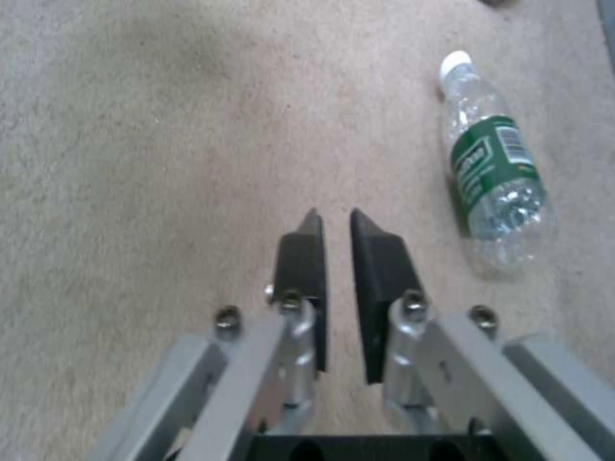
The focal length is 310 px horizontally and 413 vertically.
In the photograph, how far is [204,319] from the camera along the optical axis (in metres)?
0.208

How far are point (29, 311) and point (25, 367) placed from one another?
0.025 m

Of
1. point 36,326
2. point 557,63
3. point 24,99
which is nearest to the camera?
point 36,326

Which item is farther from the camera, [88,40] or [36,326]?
[88,40]

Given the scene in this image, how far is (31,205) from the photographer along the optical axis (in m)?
0.206

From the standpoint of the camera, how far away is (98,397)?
0.179 meters

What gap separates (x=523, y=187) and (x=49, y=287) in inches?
13.25

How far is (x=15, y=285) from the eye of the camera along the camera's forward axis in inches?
7.40

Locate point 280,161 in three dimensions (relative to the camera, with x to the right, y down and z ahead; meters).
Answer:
(-0.024, -0.046, 0.269)

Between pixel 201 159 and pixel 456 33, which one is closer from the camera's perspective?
pixel 201 159

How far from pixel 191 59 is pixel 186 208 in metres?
0.112

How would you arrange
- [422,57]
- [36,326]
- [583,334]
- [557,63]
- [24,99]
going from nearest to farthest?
[36,326] < [24,99] < [583,334] < [422,57] < [557,63]

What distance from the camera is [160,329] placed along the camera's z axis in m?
0.200

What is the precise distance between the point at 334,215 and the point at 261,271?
2.91 inches

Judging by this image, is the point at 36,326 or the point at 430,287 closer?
the point at 36,326

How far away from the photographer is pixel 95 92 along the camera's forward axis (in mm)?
246

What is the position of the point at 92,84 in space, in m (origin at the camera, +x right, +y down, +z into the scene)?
(-0.172, -0.089, 0.247)

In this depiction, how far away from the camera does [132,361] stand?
19.0 cm

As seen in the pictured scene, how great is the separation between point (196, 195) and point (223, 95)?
78 mm

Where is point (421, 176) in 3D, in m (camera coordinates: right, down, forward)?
(0.111, -0.041, 0.305)

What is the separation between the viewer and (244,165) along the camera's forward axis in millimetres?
258

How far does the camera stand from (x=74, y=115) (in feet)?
0.773

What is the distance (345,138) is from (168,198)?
0.160 metres
